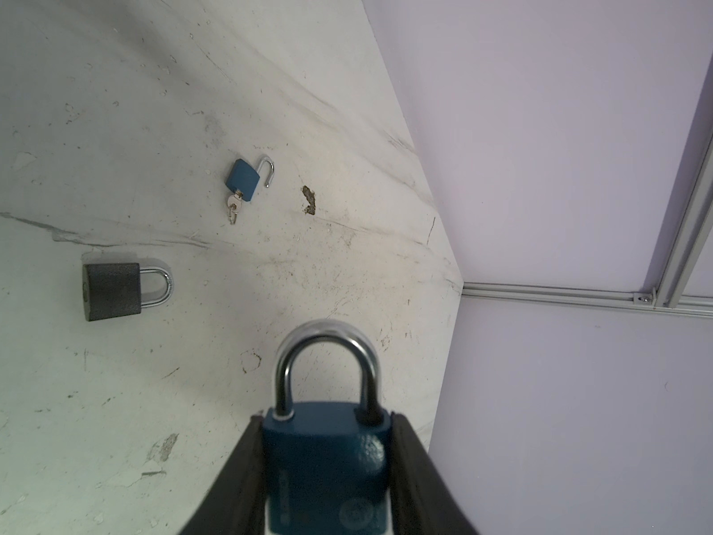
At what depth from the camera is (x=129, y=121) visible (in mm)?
186

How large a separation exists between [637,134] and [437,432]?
64.8cm

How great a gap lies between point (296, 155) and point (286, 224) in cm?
7.1

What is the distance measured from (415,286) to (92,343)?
1.623 feet

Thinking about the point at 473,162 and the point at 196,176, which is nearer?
the point at 196,176

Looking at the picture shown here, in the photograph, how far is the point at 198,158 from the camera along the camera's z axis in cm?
22.6

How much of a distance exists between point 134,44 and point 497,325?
2.826ft

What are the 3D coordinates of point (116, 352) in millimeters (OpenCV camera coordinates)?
(-158, 52, 184)

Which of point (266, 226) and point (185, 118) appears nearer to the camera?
point (185, 118)

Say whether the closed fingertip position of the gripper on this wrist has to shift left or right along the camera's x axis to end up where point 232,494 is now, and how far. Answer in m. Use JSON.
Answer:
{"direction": "left", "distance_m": 0.017}

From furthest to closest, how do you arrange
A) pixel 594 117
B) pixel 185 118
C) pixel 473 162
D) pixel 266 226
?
pixel 473 162
pixel 594 117
pixel 266 226
pixel 185 118

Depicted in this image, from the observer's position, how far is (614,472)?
0.598 m

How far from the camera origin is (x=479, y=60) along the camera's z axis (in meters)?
0.445

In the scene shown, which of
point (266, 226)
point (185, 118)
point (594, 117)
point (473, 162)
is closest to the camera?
point (185, 118)

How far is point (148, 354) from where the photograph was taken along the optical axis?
20.0cm

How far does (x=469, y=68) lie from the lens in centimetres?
45.6

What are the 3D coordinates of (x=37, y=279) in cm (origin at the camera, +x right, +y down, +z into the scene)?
(-17.8, 0.6, 15.2)

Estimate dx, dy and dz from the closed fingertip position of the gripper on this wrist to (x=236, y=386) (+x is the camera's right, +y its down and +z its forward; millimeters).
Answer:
(-99, 50, 168)

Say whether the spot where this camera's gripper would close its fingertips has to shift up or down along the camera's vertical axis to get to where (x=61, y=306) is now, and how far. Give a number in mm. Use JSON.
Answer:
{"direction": "up", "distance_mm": 28}

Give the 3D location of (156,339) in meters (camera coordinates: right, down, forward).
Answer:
(-0.144, 0.048, 0.204)

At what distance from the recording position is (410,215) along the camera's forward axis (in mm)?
561

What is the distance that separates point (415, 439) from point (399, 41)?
1.703 ft

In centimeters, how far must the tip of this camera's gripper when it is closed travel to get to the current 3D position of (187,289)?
18.0

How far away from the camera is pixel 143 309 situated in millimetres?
197

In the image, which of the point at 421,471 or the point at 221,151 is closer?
the point at 421,471

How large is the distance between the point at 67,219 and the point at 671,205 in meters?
0.767

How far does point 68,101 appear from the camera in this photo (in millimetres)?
160
